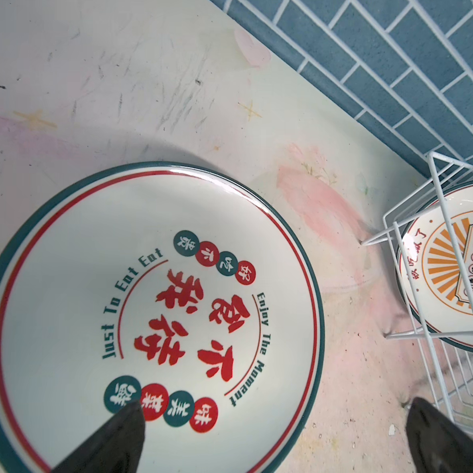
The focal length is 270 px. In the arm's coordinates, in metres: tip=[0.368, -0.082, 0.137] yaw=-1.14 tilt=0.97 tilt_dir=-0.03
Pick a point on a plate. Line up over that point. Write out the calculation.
Plate: pixel (150, 297)
Where the gripper would land: (187, 392)
Offset right in the image ~ -0.029 m
Offset up in the image ~ 0.053 m
Image right, in the arm's axes = (cos(yaw), sin(yaw)) = (cos(-1.14), sin(-1.14)) = (0.418, -0.909)
Image up, in the arm's axes = (-sin(yaw), cos(yaw)) = (0.909, 0.418)
Move = offset right * image right + offset up * image up = -0.029 * (0.418, -0.909) + 0.053 * (0.909, 0.418) = (0.036, 0.049) m
New position = tip + move = (0.368, -0.082) + (0.036, 0.049) = (0.404, -0.033) m
Length of the move = sqrt(0.036**2 + 0.049**2) = 0.061 m
Lined up to begin with (within 0.02 m)? 0.061 >= 0.02, so no
